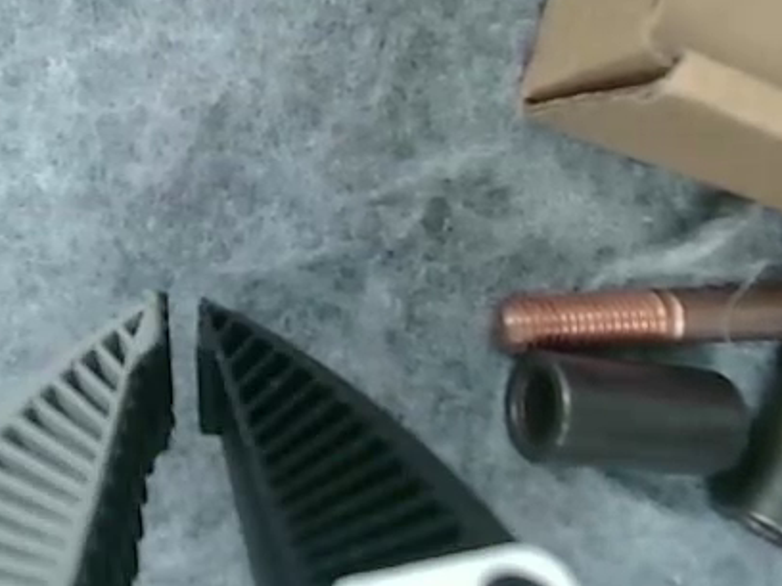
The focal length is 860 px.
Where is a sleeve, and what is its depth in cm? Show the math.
Pixel: (625, 416)
Endpoints: (505, 403), (747, 429)
Size in pixels = sqrt((747 - 505)**2 + (429 - 403)**2) = 243 px
Real size ~ 3.7 cm
Distance = focal length * real size / size in pixels = 860 * 3.7 / 243 = 13.1 cm
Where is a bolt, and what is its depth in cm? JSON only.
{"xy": [673, 316], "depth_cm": 14.3}
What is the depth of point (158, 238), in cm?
13.8
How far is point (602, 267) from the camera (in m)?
0.149
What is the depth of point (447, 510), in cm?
8.6
